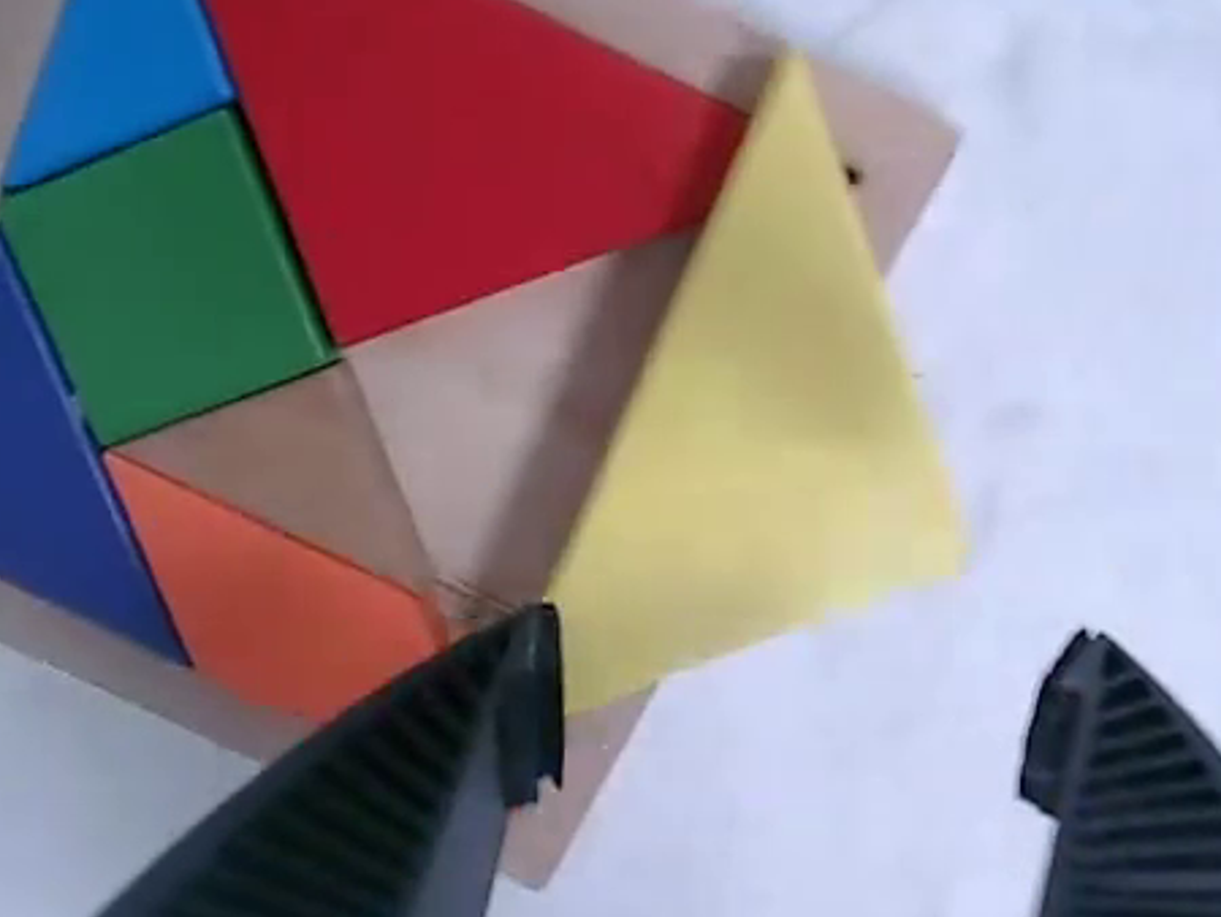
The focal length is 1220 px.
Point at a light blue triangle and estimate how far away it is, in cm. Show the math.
Position in the image: (123, 39)
Opposite edges: (65, 4), (217, 54)
Size in the image = √((217 - 65)² + (54 - 4)²) = 160 px
Physical size ≈ 2.0 cm
Depth = focal length · physical size / size in the image = 1220 · 2.0 / 160 = 15.2 cm
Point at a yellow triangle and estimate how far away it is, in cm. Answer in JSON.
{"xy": [758, 430], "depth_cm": 15.9}
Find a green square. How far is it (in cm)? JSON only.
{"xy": [164, 280], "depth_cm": 16.2}
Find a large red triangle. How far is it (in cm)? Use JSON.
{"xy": [416, 96], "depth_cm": 15.3}
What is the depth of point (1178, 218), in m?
0.156
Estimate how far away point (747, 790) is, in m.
0.185
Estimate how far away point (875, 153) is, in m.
0.150
